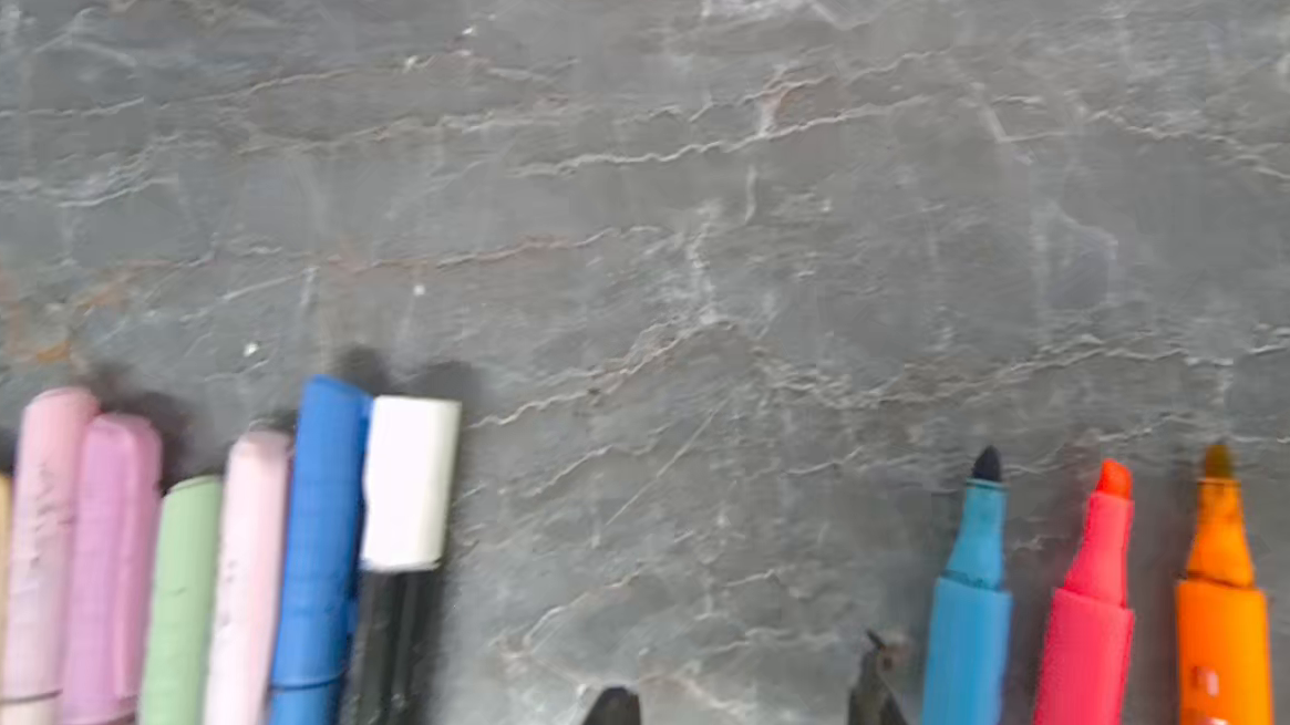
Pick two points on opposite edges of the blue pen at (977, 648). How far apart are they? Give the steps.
Actual size ~ 1.5 cm
Edge pixels: (928, 642), (1007, 652)
Size in the image = sqrt((1007 - 928)**2 + (652 - 642)**2) = 80 px
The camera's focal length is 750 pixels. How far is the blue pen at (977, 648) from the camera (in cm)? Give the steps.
Depth = focal length * actual size / size in the image = 750 * 1.5 / 80 = 14.1 cm
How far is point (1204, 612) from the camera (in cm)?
14.5
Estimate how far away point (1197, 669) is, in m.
0.145
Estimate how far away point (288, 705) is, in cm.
14.8
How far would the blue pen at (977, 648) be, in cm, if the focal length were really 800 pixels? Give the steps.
Depth = focal length * actual size / size in the image = 800 * 1.5 / 80 = 15.0 cm
